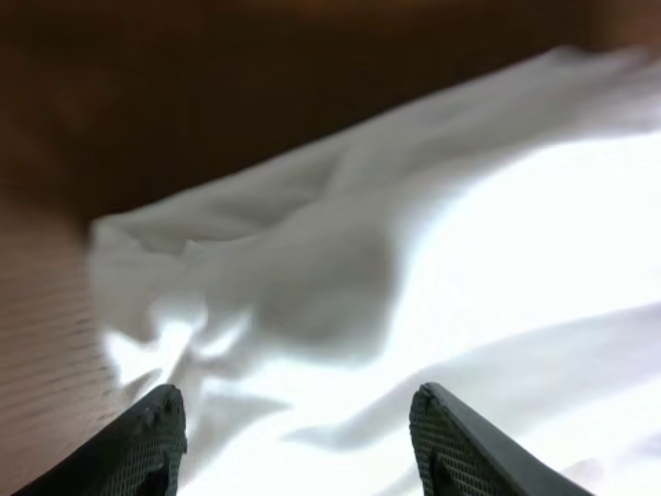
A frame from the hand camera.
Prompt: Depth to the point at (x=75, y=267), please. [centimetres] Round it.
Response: 13 centimetres

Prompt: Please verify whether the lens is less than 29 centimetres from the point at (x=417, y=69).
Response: yes

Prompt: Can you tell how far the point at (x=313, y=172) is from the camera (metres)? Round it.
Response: 0.15 metres

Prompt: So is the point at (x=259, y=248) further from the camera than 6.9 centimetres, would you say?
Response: yes

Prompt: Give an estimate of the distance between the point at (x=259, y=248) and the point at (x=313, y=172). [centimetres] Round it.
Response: 3 centimetres

